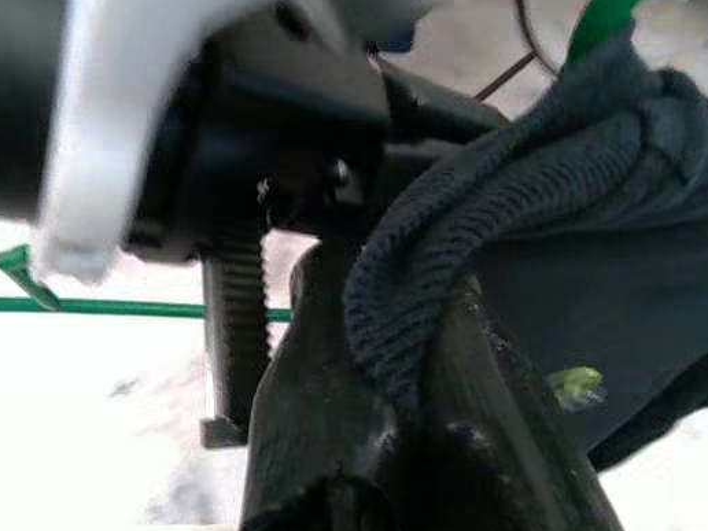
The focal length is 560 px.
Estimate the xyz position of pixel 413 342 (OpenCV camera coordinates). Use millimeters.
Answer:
(6, 8, 60)

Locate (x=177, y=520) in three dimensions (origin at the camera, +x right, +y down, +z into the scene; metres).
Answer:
(-0.246, 0.357, 0.752)

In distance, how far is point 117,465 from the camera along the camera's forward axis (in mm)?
770

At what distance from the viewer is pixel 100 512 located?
0.743m

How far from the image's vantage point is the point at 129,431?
2.612 ft

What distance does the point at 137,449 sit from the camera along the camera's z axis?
2.568 feet

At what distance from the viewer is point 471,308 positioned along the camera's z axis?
6.4 cm

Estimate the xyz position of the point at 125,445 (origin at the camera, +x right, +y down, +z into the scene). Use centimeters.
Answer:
(-33.2, 26.2, 78.2)

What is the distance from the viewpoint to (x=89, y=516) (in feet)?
2.421

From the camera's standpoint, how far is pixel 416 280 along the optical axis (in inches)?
2.50

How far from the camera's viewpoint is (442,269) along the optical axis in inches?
2.55

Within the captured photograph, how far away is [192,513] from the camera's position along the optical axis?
2.480 ft
